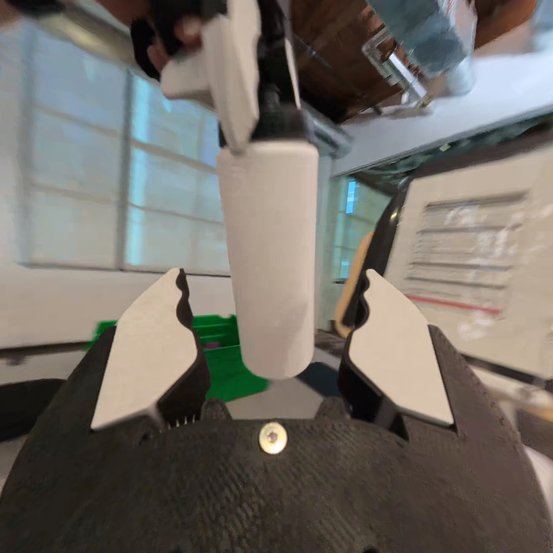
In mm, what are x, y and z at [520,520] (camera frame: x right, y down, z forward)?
(45, 45, 42)

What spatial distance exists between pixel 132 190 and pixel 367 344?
3.03 meters

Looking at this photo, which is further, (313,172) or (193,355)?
(313,172)

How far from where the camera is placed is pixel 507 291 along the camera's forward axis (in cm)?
28.0

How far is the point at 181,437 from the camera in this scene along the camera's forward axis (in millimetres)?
50

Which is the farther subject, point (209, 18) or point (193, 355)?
point (209, 18)

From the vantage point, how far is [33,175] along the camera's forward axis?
204.5cm

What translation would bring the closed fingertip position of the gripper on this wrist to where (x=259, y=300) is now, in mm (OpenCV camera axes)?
(-11, 24, 27)

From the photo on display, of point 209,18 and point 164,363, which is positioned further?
point 209,18

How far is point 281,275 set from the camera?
0.538 ft

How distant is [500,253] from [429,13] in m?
2.27

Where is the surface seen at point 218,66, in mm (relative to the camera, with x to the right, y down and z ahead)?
(-28, -102, 112)

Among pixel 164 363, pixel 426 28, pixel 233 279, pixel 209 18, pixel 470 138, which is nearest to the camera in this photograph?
pixel 164 363

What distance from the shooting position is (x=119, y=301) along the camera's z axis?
2.43 meters

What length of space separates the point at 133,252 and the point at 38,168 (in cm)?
101.4

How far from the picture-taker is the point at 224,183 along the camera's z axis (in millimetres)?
147

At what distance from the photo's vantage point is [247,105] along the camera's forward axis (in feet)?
0.39

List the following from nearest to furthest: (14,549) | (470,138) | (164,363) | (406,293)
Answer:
(14,549) < (164,363) < (406,293) < (470,138)

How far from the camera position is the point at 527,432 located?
359mm

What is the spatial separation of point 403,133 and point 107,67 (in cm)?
316.5

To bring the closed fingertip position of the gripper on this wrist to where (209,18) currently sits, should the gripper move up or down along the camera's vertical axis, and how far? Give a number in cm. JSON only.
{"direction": "up", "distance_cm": 11.2}

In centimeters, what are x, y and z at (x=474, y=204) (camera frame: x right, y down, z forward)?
(28.9, -10.5, 33.9)

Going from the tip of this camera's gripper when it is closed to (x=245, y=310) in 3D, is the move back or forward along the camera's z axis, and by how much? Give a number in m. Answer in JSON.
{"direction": "forward", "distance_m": 0.037}

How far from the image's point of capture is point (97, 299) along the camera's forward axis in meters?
2.32

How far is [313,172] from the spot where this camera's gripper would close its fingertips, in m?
0.07

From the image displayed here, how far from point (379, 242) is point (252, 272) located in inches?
13.98

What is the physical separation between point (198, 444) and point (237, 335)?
1.768 ft
